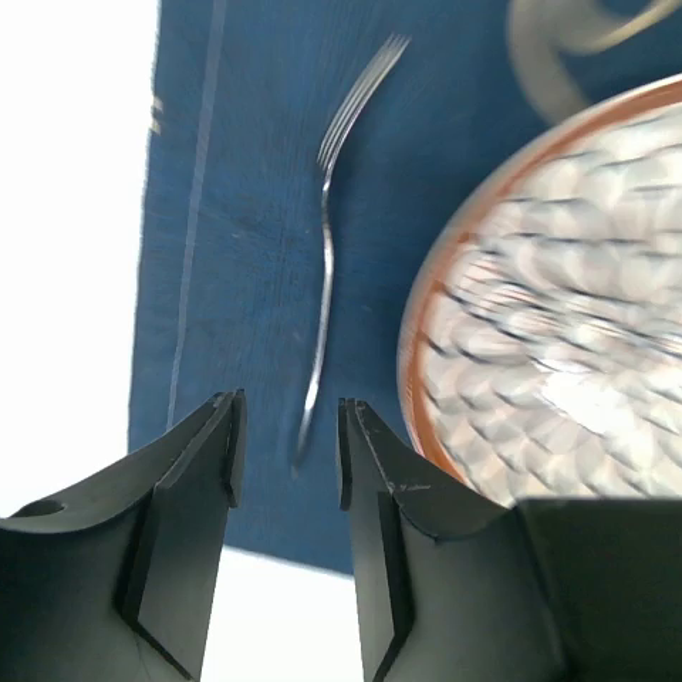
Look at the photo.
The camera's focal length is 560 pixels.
To grasp the fork at (384,60), the jaws have to slide right.
In the pointing direction, the distance still to close between the jaws and the blue cloth at (257,71) is fourteen centimetres.
To grasp the blue cloth at (257,71), the jaws have to slide left.
Along the tool axis, the fork at (384,60) sits beyond the tool tip by thirteen centimetres.
